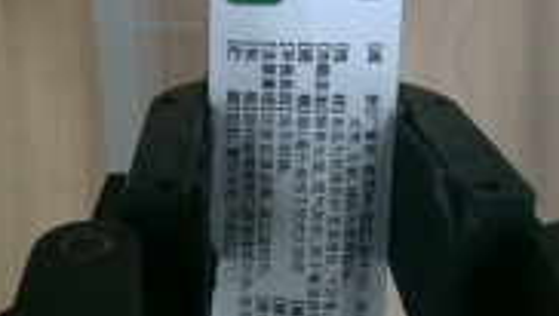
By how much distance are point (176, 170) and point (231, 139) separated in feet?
0.066

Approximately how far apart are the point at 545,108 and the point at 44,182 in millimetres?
196

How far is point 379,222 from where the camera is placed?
10.2 cm

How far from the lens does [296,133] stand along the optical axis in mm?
97

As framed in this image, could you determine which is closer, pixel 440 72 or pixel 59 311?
pixel 59 311

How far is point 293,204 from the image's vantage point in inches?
3.95

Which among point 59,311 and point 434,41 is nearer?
point 59,311

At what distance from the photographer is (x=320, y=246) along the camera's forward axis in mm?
103

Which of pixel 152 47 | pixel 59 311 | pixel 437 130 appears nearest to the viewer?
pixel 59 311

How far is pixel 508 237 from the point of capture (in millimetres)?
77

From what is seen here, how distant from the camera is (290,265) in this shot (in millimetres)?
103

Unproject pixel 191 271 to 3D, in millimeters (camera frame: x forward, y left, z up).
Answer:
(78, 10, -13)

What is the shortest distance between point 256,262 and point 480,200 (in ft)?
0.128

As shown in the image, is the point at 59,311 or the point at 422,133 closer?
the point at 59,311

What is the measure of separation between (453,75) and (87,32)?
0.140 m

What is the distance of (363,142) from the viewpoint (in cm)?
9.8

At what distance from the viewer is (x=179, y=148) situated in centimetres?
8.3

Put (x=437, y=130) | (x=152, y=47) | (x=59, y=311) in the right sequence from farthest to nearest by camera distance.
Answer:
(x=152, y=47) → (x=437, y=130) → (x=59, y=311)

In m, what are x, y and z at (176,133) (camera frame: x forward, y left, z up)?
(0.087, 0.014, 0.003)

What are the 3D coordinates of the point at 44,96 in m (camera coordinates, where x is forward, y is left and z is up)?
(0.245, 0.088, 0.023)

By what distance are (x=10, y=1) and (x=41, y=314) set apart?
20.6 cm

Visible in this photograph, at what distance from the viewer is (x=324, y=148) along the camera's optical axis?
9.8 centimetres
